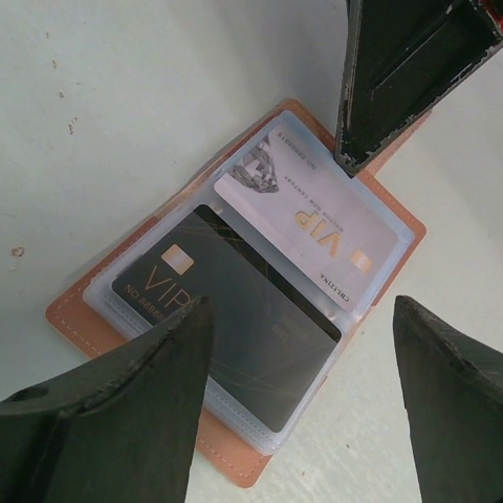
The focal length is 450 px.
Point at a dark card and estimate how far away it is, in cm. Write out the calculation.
Position in the image: (276, 334)
Opposite edges: (156, 244), (309, 386)
Span in the image = sqrt((309 - 156)^2 + (386 - 244)^2) = 209 px
True span ≈ 8.5 cm
Distance = focal length * true span / span in the image = 450 * 8.5 / 209 = 18.3 cm
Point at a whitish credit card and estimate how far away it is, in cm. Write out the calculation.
Position in the image: (300, 203)
Opposite edges: (247, 152), (377, 272)
Span in the image = sqrt((377 - 247)^2 + (272 - 152)^2) = 177 px
True span ≈ 8.5 cm
Distance = focal length * true span / span in the image = 450 * 8.5 / 177 = 21.6 cm
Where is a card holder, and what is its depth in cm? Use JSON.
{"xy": [78, 320], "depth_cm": 16.8}
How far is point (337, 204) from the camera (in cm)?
22.5
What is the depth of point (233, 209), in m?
0.198
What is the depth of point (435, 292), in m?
0.250
